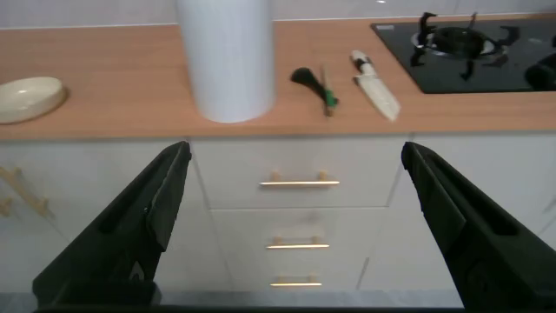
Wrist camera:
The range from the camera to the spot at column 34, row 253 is 82.0 cm.
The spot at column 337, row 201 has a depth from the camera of 60.6 cm.
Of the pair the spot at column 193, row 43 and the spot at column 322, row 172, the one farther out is the spot at column 322, row 172.
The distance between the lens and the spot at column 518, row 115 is 47.0 cm.
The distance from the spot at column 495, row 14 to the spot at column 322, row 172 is 74.6 cm.
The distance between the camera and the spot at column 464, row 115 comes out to 47.4 cm.
